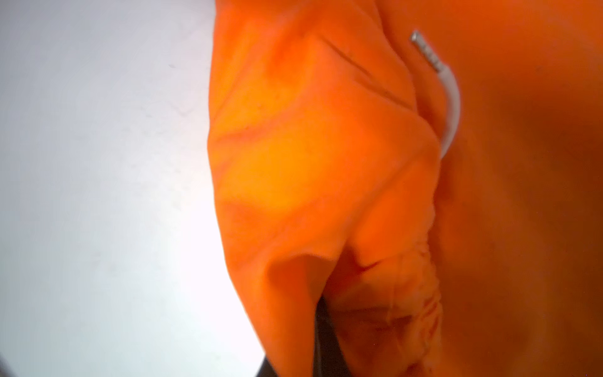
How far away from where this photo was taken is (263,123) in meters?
0.083

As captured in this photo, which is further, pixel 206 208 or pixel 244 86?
pixel 206 208

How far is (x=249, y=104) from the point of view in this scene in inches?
3.35

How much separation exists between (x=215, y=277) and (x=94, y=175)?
0.351 ft

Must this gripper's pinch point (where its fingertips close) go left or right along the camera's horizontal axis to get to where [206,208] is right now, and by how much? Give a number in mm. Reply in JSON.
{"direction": "left", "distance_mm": 61}

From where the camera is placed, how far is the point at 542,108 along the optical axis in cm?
10.6

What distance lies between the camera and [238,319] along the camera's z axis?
0.129m

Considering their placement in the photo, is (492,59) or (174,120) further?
(174,120)

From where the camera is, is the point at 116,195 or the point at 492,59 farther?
the point at 116,195

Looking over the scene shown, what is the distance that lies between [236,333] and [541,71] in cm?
21.3

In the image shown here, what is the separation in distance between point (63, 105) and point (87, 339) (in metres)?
0.151

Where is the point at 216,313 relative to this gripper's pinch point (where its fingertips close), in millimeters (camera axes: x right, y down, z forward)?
(-53, 23, 36)

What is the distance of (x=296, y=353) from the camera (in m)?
0.065

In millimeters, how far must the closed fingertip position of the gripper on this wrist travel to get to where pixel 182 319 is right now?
89

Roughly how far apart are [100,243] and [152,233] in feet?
0.126

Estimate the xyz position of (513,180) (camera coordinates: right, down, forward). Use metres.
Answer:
(0.108, -0.003, 0.108)

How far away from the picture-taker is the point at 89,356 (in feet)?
0.459

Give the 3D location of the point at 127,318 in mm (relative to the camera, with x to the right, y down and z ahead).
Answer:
(-113, 80, 138)

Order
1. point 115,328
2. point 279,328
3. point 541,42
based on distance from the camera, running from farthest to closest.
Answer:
point 115,328
point 541,42
point 279,328

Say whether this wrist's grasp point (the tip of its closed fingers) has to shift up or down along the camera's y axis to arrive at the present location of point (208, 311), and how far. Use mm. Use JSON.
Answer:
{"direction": "down", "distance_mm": 21}

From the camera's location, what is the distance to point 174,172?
137 mm

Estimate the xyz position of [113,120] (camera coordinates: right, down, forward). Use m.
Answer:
(-0.128, -0.042, 0.144)

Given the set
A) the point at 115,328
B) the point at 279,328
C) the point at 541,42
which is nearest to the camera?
the point at 279,328

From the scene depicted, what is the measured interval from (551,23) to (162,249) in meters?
0.244

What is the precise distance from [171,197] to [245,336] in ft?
0.308

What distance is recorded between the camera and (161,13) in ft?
0.466

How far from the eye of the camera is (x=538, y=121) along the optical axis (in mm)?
107
